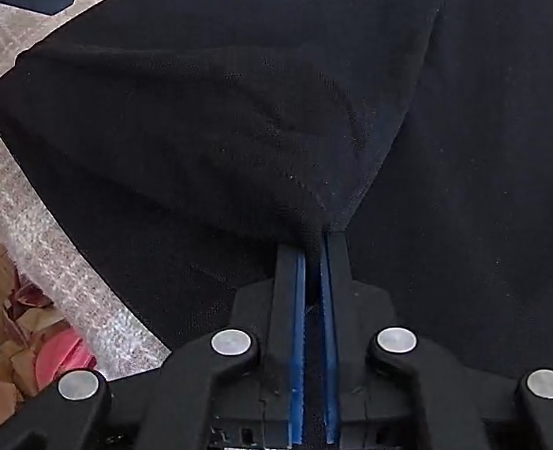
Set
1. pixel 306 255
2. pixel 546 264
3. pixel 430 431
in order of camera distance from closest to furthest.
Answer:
pixel 430 431 → pixel 306 255 → pixel 546 264

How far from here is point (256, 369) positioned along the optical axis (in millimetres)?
83

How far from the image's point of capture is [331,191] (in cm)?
12.4

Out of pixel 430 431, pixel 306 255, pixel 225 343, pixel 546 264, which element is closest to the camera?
pixel 430 431

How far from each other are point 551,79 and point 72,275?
0.19 metres

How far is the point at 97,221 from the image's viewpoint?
15.0cm

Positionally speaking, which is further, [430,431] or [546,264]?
[546,264]

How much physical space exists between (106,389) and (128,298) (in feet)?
0.24

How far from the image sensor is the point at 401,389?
0.252 ft

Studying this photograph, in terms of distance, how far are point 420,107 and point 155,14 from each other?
10.2 cm

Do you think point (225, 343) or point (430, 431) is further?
point (225, 343)

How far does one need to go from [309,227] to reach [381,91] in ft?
0.20

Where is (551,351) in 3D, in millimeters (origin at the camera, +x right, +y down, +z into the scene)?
(82, 43, 129)

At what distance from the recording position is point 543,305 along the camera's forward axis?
0.441ft

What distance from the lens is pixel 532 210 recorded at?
144 mm

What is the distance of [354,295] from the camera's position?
0.317 feet

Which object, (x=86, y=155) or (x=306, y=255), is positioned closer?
(x=306, y=255)

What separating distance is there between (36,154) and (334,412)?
0.437 ft

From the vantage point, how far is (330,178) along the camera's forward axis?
127mm

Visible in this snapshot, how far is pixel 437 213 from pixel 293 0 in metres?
0.09

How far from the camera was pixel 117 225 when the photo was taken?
14.9cm

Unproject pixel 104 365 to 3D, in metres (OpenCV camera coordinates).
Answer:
(-0.053, 0.046, 0.143)

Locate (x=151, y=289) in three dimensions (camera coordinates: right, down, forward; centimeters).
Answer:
(-3.8, 2.0, 14.3)
